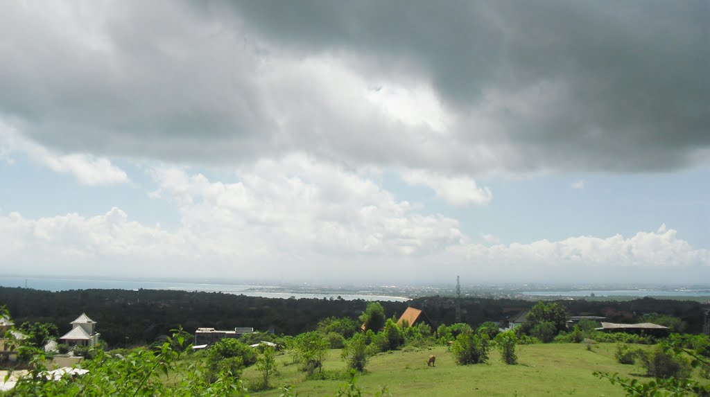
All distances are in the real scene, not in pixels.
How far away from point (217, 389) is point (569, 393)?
535 inches

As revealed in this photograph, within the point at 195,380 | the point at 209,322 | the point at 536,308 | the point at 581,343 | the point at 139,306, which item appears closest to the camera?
the point at 195,380

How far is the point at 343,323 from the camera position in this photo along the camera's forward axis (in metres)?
45.3

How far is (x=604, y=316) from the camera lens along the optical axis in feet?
214

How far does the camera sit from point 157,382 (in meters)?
4.20

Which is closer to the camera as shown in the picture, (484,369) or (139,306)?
(484,369)

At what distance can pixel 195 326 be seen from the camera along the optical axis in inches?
2473

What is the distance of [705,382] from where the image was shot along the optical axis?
51.3ft

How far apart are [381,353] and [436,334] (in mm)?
10706

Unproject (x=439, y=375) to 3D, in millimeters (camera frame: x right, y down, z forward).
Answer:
(3554, 7459, 18734)

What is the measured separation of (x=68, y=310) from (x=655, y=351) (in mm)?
76510

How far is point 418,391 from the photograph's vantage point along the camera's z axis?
50.9ft

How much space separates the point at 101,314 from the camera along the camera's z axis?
64.6 m

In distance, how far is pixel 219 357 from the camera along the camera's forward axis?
78.3ft

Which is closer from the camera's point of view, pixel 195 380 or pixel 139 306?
pixel 195 380

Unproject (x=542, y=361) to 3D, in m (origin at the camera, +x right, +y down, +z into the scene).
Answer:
(8.92, 7.75, 21.12)

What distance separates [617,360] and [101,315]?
64.5 metres

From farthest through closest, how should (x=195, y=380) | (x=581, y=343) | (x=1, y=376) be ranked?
1. (x=581, y=343)
2. (x=1, y=376)
3. (x=195, y=380)

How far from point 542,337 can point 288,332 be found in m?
36.0

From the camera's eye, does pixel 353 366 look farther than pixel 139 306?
No

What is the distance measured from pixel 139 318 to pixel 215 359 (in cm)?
4727

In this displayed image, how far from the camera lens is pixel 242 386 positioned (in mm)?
4277

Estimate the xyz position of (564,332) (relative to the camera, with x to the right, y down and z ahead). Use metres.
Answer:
(16.88, 10.77, 35.75)
